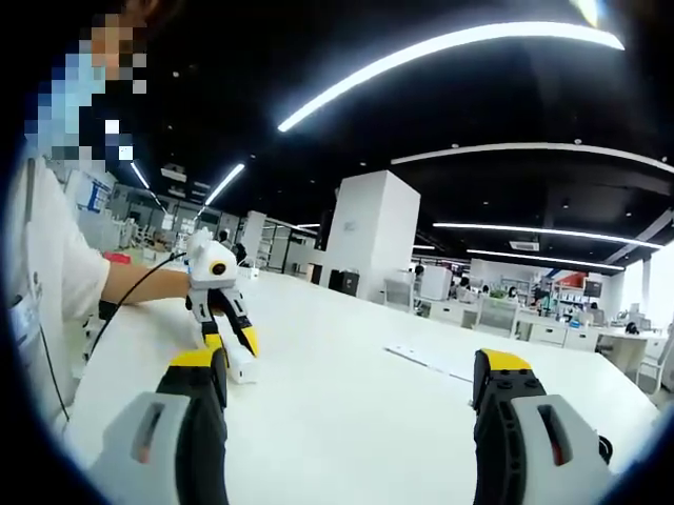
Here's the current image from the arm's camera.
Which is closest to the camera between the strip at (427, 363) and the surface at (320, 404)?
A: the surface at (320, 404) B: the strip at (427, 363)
A

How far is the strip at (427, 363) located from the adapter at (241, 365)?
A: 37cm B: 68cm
A

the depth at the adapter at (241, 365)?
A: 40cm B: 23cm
B

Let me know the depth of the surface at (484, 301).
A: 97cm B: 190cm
B

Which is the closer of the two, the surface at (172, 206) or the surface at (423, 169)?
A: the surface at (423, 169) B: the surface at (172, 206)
A

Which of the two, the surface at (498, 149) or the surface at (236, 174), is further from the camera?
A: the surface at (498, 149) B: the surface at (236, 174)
B

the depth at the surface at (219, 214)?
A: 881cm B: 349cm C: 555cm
C

